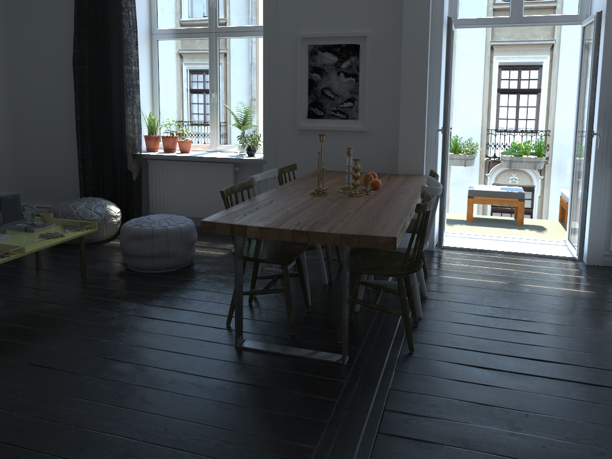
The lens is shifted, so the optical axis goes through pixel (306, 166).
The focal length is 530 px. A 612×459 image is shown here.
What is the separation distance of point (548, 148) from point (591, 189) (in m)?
7.97

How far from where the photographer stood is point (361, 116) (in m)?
4.86

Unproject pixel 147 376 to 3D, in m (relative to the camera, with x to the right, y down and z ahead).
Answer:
(-0.77, 1.02, 2.57)

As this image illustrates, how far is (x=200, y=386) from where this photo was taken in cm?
248

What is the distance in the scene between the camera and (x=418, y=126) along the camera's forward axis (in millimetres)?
4527

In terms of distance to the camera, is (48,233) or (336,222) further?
(48,233)

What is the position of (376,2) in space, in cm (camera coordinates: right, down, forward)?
(63, -147, 471)

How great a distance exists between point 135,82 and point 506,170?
958cm

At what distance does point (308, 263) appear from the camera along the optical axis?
14.4ft

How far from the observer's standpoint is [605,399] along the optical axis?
7.90 feet

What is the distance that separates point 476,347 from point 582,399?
599mm

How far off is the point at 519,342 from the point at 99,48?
473 centimetres

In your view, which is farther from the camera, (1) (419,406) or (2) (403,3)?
(2) (403,3)

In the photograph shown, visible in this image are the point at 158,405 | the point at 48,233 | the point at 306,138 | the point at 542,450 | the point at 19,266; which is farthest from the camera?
the point at 48,233

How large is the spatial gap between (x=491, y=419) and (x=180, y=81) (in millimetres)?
4747

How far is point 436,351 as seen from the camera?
9.37 ft

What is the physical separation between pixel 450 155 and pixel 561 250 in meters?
1.76

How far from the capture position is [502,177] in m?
12.4

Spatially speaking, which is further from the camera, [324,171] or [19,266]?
[19,266]

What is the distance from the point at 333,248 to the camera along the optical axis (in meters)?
4.84

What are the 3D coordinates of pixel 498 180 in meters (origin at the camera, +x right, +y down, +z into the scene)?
(4.55, 0.32, 12.47)

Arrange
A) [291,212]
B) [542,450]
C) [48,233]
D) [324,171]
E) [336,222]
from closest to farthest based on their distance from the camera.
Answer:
[542,450] < [336,222] < [291,212] < [324,171] < [48,233]

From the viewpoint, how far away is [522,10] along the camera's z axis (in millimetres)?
4793
